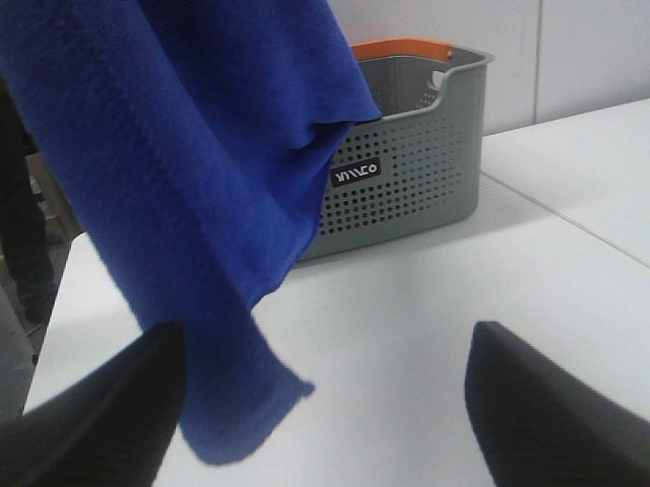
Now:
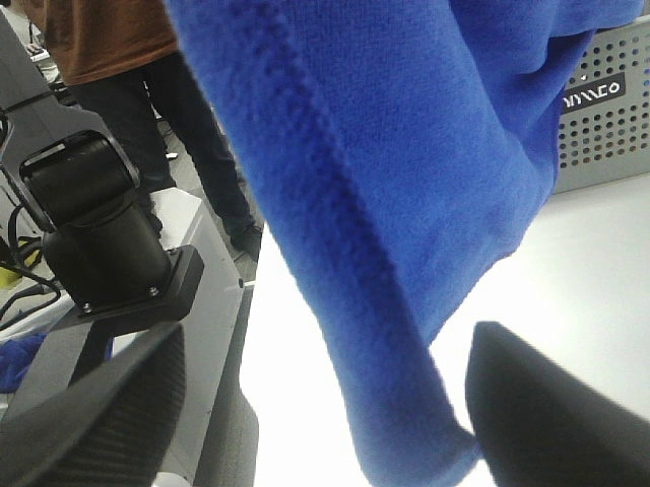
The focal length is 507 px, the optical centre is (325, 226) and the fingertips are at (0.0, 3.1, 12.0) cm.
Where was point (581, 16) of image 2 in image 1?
[329, 110]
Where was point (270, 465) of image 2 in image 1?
out of view
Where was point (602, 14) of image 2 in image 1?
[343, 109]
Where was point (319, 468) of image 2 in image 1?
out of view
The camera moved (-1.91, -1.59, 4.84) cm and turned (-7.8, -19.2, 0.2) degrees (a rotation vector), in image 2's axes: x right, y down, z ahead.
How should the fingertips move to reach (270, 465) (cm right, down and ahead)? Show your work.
In image 1: out of view, so can't triangulate
Depth by eye ≈ 34.2 cm
Right of the camera ≈ -3.6 cm
Down from the camera ≈ 16.0 cm
From the fingertips = (right, down, depth) − fingertips = (-3.6, 16.0, 34.2) − (0.0, 3.1, 12.0) = (-3.6, 12.9, 22.2) cm
Between the fingers? no
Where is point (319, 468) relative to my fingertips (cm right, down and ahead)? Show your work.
In image 1: out of view, so can't triangulate
Depth by eye ≈ 33.1 cm
Right of the camera = (x − centre x) × depth ÷ focal length = (319 − 325) × 33.1 ÷ 507 = -0.4 cm
Down from the camera = (y − centre y) × depth ÷ focal length = (468 − 226) × 33.1 ÷ 507 = 15.8 cm
From the fingertips = (right, down, depth) − fingertips = (-0.4, 15.8, 33.1) − (0.0, 3.1, 12.0) = (-0.4, 12.7, 21.1) cm
Between the fingers? no
